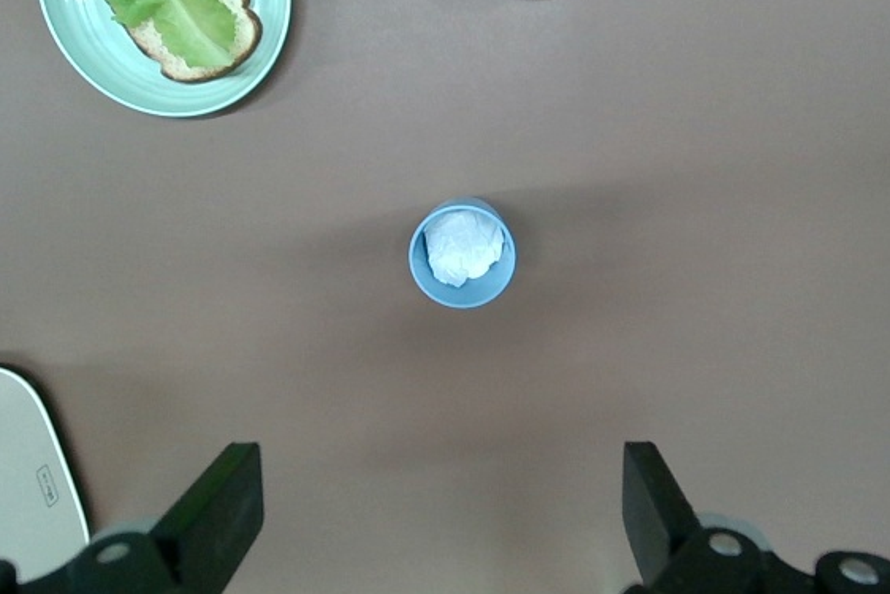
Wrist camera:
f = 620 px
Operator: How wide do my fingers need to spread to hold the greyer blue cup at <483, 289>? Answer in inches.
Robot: To fit around the greyer blue cup at <483, 289>, the fingers should spread 3.3 inches.
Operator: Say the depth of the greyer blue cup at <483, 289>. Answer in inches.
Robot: In this image, the depth of the greyer blue cup at <483, 289> is roughly 19.6 inches.
